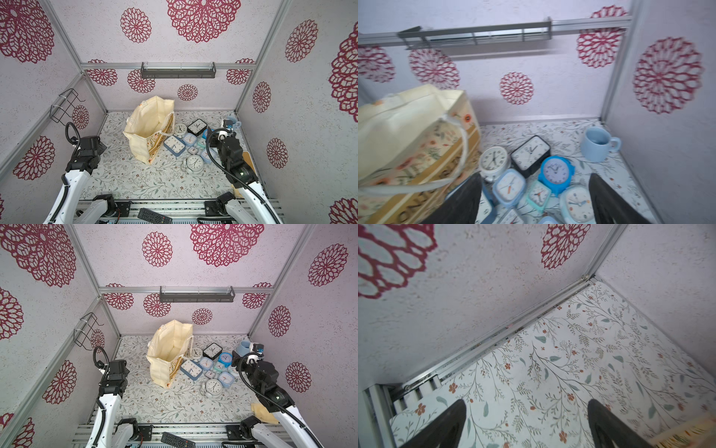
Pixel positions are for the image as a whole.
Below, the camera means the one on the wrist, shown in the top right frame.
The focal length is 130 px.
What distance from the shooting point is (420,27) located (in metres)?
0.452

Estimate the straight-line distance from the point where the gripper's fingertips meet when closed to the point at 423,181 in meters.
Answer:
0.332

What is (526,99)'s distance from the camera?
661 mm

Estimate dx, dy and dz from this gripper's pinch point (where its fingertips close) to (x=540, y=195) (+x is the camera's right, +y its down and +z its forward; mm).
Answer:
(16, 188, 282)

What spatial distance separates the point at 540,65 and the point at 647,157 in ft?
1.704

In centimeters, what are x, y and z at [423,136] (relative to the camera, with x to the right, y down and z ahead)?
(-25.1, 5.5, 28.0)

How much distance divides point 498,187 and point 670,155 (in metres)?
0.520

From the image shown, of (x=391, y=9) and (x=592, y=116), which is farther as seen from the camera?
(x=592, y=116)

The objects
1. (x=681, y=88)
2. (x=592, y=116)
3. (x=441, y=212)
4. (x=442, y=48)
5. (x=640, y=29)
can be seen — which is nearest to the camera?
(x=441, y=212)

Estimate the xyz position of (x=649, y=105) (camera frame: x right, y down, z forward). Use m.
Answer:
(0.382, -0.016, 0.418)

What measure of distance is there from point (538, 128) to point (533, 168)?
20.7cm

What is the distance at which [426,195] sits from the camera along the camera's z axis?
0.957 ft

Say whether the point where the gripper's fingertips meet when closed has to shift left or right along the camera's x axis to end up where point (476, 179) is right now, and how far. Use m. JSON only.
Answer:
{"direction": "left", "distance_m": 0.042}

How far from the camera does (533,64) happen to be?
565 mm

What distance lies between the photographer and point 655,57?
0.390 metres

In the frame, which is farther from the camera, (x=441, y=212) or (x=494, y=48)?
(x=494, y=48)

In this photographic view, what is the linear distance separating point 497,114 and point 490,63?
25.9cm

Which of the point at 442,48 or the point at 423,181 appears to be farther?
the point at 442,48

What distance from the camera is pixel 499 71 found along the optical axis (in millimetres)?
579

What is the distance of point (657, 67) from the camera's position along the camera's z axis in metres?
0.383

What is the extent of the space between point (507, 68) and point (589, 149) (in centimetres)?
46.6

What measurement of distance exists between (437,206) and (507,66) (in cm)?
50.3

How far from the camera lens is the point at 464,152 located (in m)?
0.357

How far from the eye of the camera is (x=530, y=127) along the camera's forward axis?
62.5 cm

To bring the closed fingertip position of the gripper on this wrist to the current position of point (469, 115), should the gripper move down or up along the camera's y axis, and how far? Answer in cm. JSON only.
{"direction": "up", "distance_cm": 3.6}

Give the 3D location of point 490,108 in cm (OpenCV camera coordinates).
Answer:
(-24.9, -1.0, 68.7)

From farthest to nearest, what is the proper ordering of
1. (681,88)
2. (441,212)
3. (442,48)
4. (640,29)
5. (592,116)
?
(592,116)
(442,48)
(640,29)
(681,88)
(441,212)
